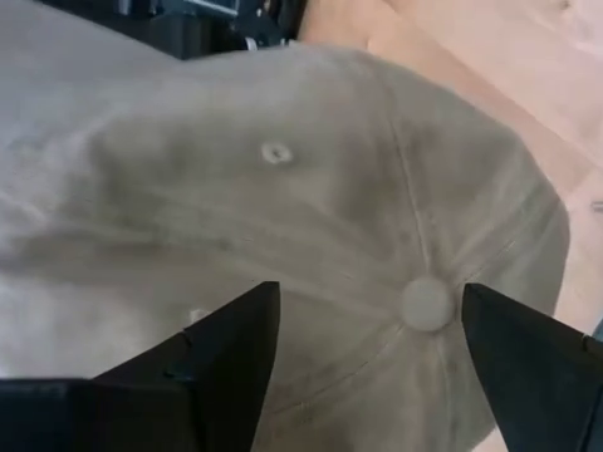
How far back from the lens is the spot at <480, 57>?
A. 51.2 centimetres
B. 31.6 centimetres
B
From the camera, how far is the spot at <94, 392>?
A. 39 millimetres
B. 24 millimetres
A
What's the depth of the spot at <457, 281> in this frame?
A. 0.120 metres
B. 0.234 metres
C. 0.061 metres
A
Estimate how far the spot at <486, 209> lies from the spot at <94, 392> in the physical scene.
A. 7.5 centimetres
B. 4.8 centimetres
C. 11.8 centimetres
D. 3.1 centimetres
C
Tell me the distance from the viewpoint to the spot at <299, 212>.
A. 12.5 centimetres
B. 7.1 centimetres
A
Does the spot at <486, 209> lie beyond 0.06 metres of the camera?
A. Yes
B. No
A
